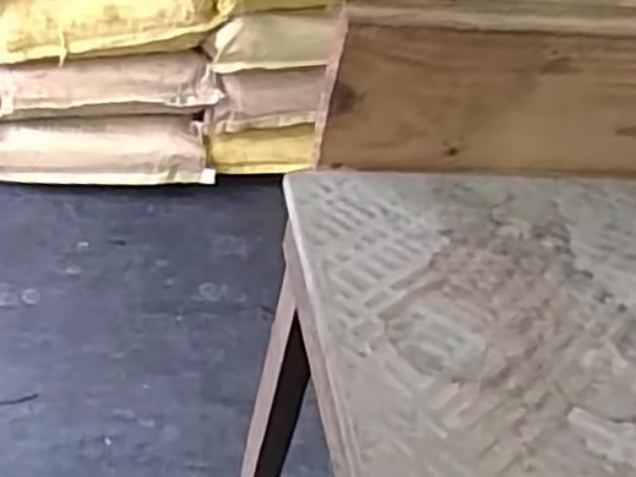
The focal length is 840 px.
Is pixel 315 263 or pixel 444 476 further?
pixel 315 263

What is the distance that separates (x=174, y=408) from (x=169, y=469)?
0.10 m

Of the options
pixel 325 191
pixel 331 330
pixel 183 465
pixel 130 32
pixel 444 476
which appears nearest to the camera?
pixel 444 476

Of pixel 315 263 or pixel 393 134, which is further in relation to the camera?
pixel 393 134

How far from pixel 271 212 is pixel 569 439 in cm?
119.9

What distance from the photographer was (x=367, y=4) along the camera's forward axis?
1.375 ft

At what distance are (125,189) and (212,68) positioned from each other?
10.66 inches

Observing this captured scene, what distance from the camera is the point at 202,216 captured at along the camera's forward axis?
1514 mm

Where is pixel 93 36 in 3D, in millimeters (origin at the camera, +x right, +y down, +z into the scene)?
(-369, -330, 1347)

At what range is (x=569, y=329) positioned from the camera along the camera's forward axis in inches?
16.50

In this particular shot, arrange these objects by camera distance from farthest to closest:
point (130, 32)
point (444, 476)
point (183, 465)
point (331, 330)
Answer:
1. point (130, 32)
2. point (183, 465)
3. point (331, 330)
4. point (444, 476)

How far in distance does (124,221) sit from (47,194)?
0.488 feet

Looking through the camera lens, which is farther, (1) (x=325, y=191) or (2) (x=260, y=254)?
(2) (x=260, y=254)

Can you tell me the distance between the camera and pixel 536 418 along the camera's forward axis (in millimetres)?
375

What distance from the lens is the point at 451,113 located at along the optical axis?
0.47 meters

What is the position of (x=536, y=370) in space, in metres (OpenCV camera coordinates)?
(0.098, 0.061, 0.396)

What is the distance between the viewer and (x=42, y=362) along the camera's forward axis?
1.23 meters

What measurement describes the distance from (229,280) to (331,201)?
38.21 inches

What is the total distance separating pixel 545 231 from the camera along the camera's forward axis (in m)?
0.47

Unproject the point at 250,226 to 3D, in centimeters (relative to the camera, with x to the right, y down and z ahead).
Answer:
(-12.6, -2.1, 151.5)

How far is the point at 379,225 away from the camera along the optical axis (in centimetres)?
44.9

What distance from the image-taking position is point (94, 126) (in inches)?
56.48

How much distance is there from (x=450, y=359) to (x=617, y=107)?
0.616 feet
